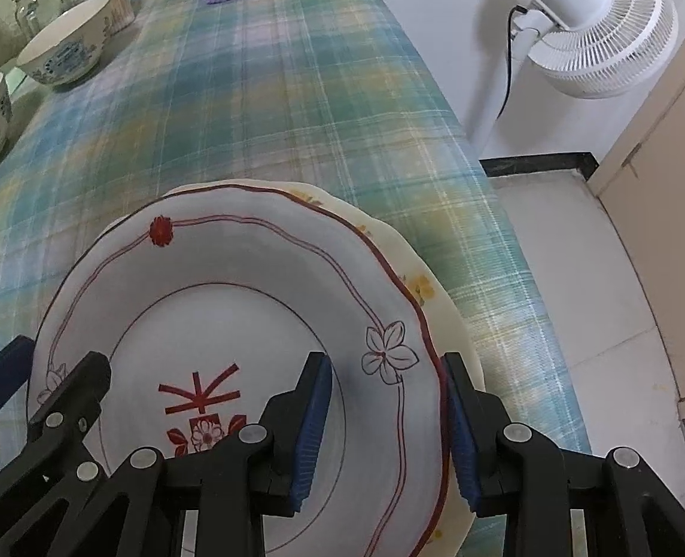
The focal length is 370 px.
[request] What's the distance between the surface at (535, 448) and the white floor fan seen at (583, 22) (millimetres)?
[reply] It's about 577 millimetres.
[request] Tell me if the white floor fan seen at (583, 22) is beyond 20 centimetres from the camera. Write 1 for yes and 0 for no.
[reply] 1
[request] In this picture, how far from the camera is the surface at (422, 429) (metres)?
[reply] It's 0.095 metres away.
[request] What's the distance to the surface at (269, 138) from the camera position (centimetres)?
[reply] The camera is 22.6 centimetres from the surface at (269, 138).
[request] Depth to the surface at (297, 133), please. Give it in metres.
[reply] 0.226 metres or so.
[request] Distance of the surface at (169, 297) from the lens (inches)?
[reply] The camera is 5.9 inches from the surface at (169, 297).
